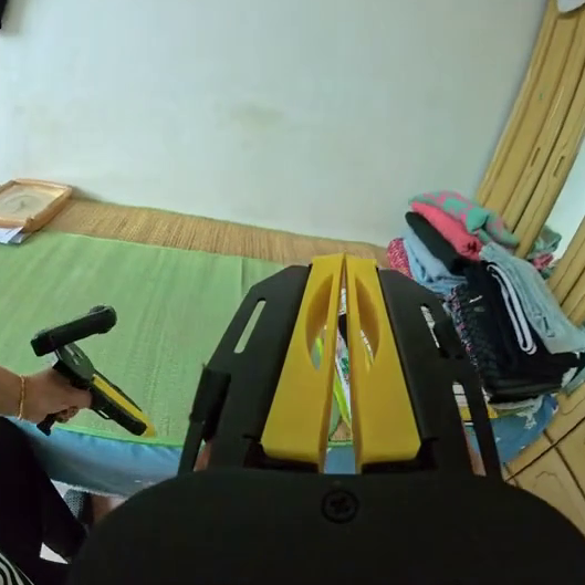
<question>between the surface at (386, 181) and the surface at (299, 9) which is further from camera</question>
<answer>the surface at (386, 181)</answer>
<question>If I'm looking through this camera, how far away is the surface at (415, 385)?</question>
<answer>about 0.2 feet</answer>
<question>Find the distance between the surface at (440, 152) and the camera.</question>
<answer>about 4.4 feet</answer>
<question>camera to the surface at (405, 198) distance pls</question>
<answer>about 5.0 feet</answer>
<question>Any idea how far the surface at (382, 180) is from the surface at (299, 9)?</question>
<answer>about 2.9 feet</answer>
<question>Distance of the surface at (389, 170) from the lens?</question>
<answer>about 4.6 feet</answer>
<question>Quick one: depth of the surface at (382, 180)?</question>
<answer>about 4.8 feet</answer>
